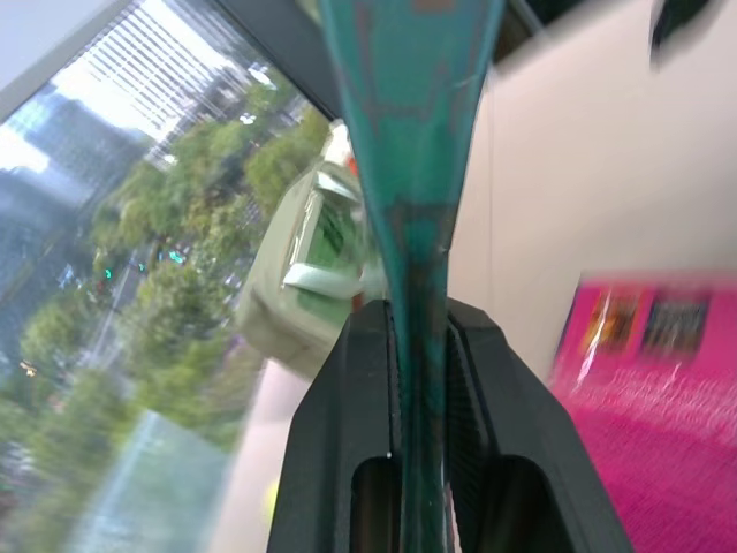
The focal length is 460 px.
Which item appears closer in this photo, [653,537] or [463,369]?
[463,369]

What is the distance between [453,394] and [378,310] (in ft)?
0.065

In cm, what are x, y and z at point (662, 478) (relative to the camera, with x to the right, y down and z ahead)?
(15.4, 10.2, 23.5)

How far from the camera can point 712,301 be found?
0.261 m

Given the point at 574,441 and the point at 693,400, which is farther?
the point at 693,400

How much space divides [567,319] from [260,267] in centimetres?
29.6

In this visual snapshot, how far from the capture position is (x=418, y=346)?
76 millimetres

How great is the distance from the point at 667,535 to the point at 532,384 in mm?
225

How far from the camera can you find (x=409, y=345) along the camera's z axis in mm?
76

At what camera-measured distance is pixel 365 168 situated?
0.071m

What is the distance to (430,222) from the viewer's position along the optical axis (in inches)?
2.79

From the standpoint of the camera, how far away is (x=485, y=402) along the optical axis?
0.206ft

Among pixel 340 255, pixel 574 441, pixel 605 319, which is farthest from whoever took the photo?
pixel 340 255

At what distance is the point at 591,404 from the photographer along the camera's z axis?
281mm

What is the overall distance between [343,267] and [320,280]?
0.122 feet

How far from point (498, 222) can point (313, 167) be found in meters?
0.219

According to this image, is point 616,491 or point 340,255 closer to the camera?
point 616,491

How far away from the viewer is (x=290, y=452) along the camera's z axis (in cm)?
6.0

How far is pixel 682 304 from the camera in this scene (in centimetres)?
27.2

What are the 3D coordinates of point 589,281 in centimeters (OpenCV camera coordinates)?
(15.9, -0.1, 32.5)

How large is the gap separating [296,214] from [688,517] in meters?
0.397

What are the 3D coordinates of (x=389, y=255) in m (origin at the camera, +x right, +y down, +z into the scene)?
(0.003, -0.004, 0.074)

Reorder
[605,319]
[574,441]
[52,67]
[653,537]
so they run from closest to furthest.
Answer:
[574,441] → [653,537] → [605,319] → [52,67]
